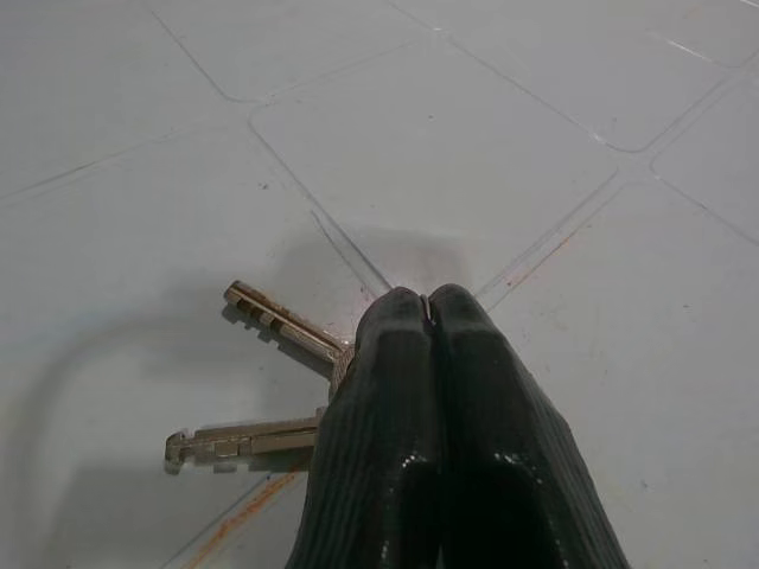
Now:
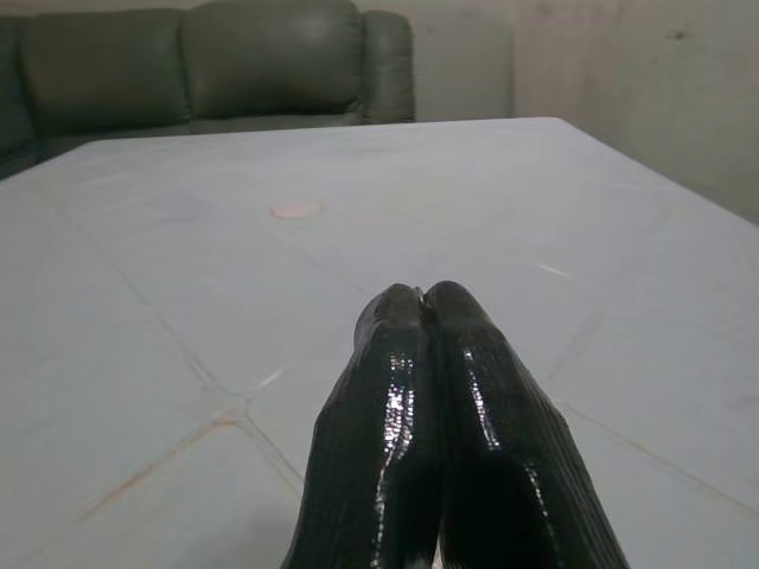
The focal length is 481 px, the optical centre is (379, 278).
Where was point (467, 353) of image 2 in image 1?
on the gripper
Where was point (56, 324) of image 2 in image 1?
[96, 145]
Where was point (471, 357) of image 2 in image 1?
on the gripper
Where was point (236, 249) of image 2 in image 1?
[383, 42]
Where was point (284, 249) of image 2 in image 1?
[467, 56]
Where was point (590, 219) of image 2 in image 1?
out of view
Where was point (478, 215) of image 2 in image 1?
out of view
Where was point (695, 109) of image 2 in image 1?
out of view
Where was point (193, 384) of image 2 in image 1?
hidden
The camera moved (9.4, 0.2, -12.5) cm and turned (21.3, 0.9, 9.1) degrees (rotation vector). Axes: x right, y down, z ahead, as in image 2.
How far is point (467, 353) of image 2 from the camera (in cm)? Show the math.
Same point in image 1: it moves with the camera, so can't triangulate
Depth ≈ 6.8 cm
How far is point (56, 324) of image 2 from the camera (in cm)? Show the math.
Same point in image 1: (96, 145)
Lens distortion: small
Corrected for the turn = (96, 145) rotated by (-21.3, -0.9, -9.1) degrees = (87, 373)
Parallax in y = 373 - 324 = 49 px
Pixels from centre = 373 - 278 = 95 px
Depth = (focal length × move down - pixels from centre × move ahead) / parallax = (481 × 0.2 - 95 × (-12.5)) / 49 = (96.2 - (-1187.5)) / 49 = 1283.7 / 49 = 26.2 cm
